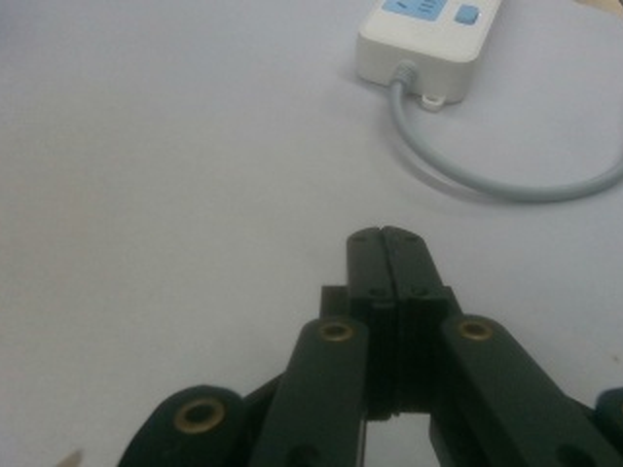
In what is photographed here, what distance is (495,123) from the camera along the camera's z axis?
0.768 ft

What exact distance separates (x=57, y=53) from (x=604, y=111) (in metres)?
0.342

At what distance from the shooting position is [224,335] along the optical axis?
0.166 metres

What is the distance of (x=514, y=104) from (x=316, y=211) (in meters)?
0.144

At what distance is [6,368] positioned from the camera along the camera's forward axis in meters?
0.162

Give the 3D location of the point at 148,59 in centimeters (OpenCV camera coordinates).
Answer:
(-10.3, -11.1, 27.7)

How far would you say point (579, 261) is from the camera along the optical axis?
17.9cm

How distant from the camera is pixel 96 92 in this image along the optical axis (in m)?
0.257

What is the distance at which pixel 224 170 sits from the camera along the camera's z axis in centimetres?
21.7

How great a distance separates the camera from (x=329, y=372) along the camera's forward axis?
62 millimetres

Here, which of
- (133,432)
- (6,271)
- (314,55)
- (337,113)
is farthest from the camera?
(314,55)

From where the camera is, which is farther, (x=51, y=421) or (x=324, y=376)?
(x=51, y=421)

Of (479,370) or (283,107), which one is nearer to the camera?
(479,370)

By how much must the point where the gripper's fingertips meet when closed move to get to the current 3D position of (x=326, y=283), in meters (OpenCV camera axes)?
(-0.011, 0.014, 0.067)

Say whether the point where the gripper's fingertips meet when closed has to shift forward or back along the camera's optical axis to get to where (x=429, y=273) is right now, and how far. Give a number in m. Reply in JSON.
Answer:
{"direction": "back", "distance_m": 0.024}

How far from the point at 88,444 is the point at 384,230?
121mm

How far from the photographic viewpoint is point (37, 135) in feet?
0.774

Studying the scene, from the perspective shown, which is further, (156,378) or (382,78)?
(382,78)

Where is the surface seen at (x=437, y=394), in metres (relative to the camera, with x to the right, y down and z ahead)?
(0.023, 0.029, 0.074)

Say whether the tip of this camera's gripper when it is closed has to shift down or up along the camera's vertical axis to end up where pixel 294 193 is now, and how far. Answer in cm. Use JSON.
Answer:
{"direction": "up", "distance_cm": 2.6}

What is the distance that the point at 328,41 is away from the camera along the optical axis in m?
0.285

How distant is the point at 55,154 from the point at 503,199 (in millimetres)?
228

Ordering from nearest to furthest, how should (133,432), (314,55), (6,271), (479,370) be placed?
(479,370) < (133,432) < (6,271) < (314,55)

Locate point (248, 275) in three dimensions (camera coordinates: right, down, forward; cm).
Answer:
(-2.6, 1.8, 18.1)

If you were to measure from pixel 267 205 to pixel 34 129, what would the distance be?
0.459ft

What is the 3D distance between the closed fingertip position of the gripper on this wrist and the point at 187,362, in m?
0.090
